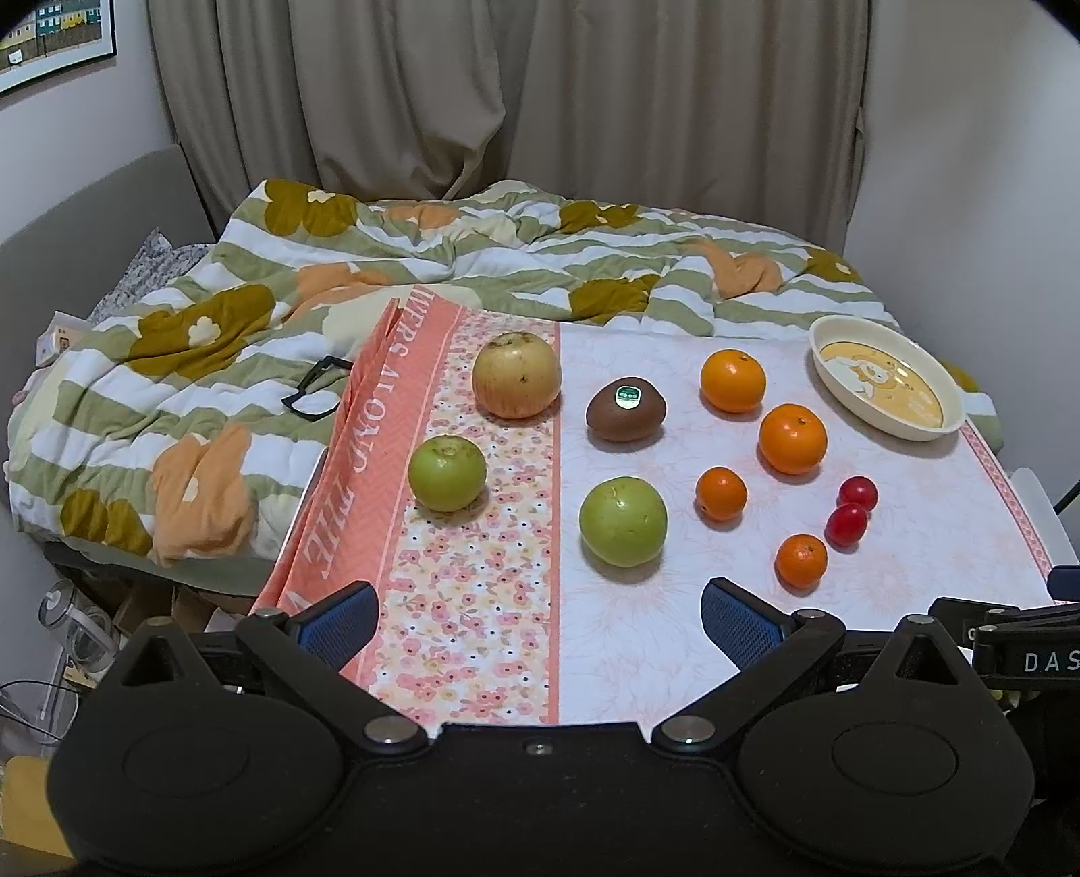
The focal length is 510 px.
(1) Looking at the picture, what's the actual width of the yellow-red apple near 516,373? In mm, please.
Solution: 72 mm
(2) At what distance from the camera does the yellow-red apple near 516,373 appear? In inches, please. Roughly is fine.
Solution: 15 in
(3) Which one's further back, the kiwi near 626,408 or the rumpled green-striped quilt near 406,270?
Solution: The rumpled green-striped quilt
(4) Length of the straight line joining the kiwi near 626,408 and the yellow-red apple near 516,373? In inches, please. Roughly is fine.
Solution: 3 in
